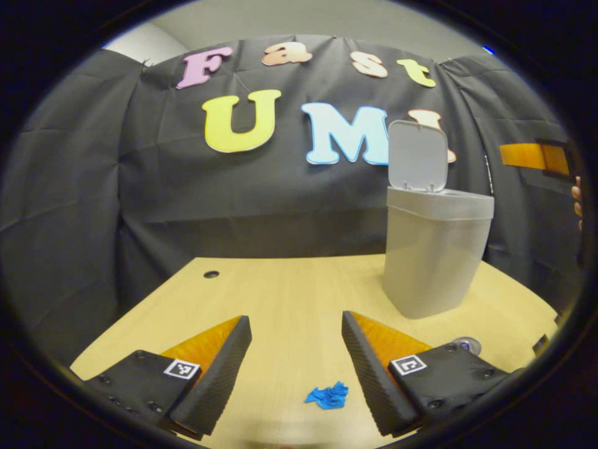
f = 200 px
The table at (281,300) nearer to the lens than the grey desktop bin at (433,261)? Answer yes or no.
no
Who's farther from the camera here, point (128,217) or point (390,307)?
point (128,217)
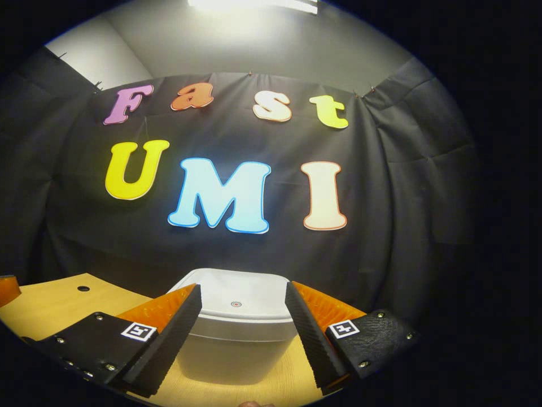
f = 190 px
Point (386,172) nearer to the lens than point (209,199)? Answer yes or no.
no
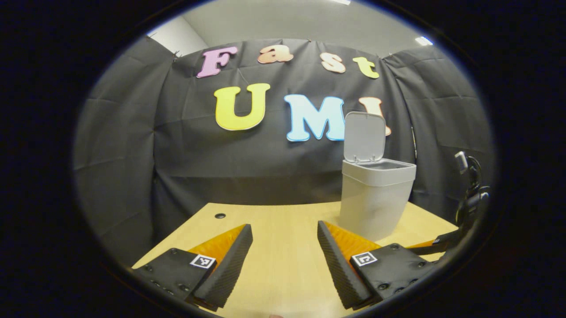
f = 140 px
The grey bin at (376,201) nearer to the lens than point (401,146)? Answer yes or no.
yes
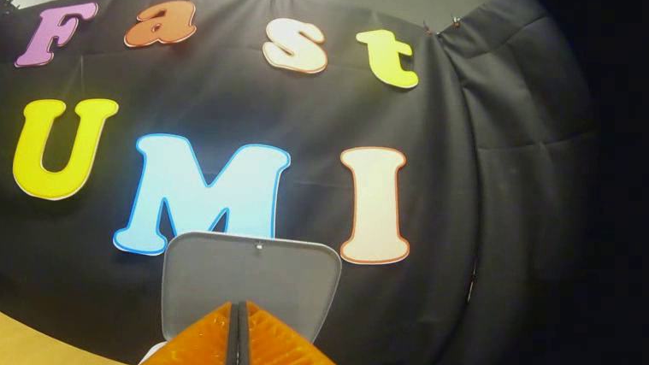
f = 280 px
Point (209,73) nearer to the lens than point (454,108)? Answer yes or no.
yes
